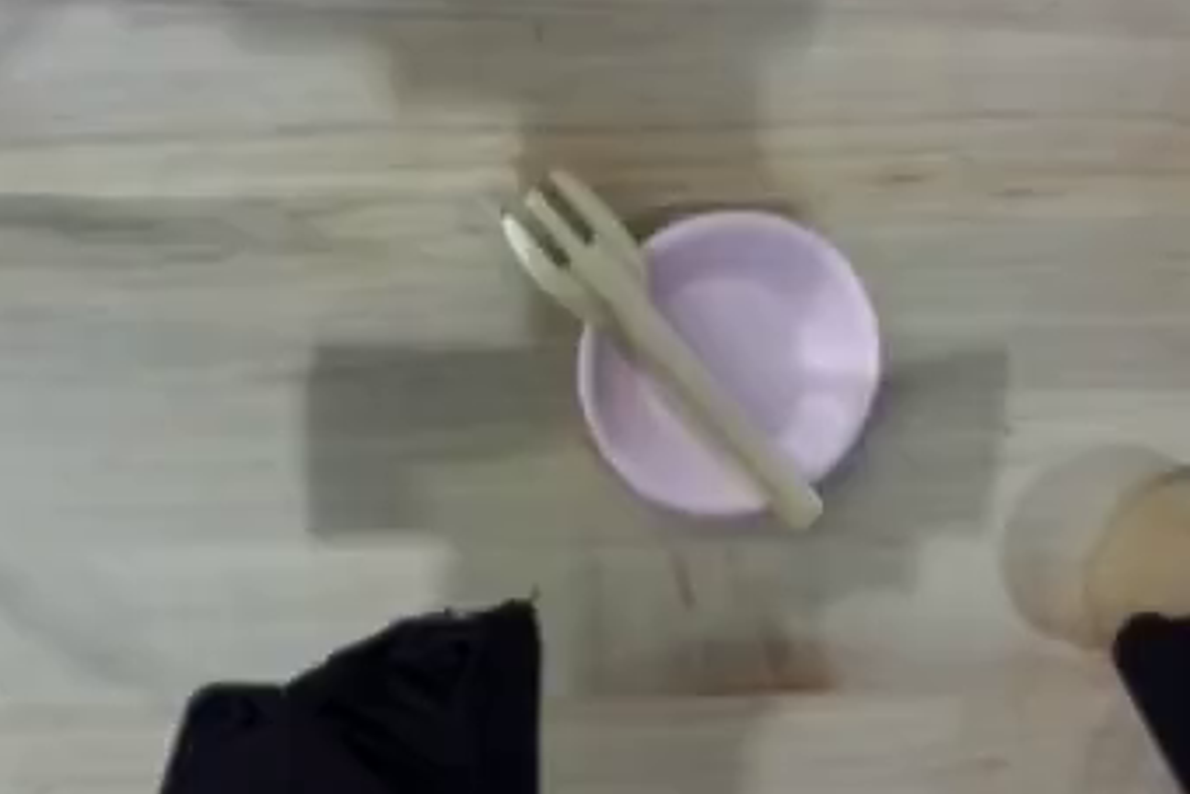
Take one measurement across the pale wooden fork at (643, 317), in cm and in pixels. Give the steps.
Physical span ≈ 10.4 cm
Edges: (521, 195), (803, 477)
Span in pixels = √((803 - 521)² + (477 - 195)²) = 399 px
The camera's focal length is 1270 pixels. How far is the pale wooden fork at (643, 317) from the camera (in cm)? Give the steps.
Distance from the camera = focal length × physical span / span in pixels = 1270 × 10.4 / 399 = 33.1 cm
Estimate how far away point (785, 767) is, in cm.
37.8
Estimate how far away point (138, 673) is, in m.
0.351
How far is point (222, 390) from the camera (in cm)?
33.1
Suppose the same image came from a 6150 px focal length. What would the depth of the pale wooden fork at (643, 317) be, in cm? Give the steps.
Distance from the camera = focal length × physical span / span in pixels = 6150 × 10.4 / 399 = 160.3 cm
